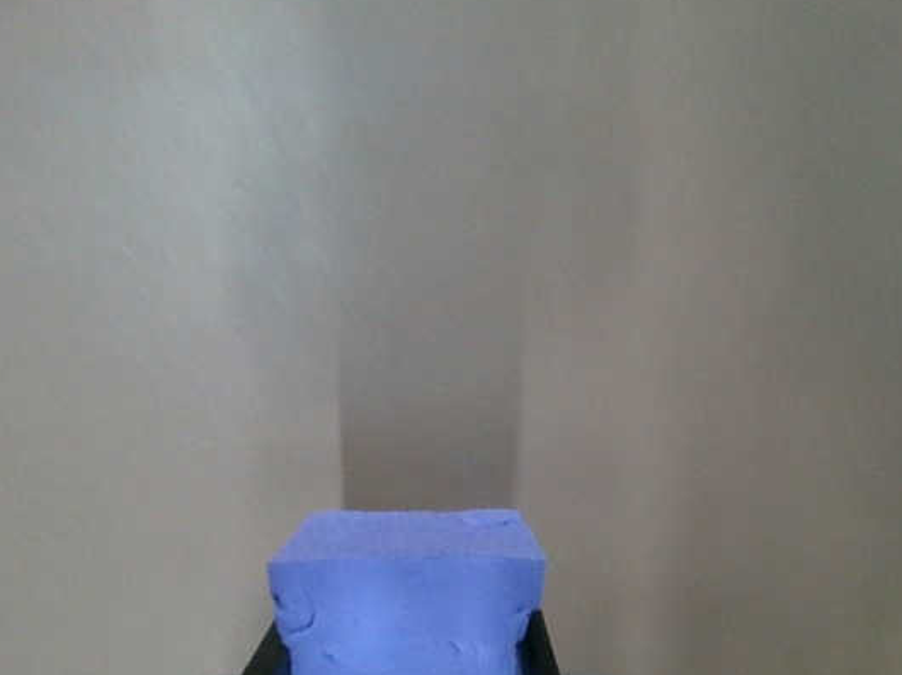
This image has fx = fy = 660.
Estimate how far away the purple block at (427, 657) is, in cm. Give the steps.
Real span ~ 4.7 cm
Edge pixels: (291, 657), (516, 657)
Span in pixels = 516 - 291 = 225 px
Distance from the camera = focal length * real span / span in pixels = 660 * 4.7 / 225 = 13.8 cm
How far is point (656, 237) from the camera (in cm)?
25.1
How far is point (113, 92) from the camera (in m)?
0.219
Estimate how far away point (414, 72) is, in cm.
23.4
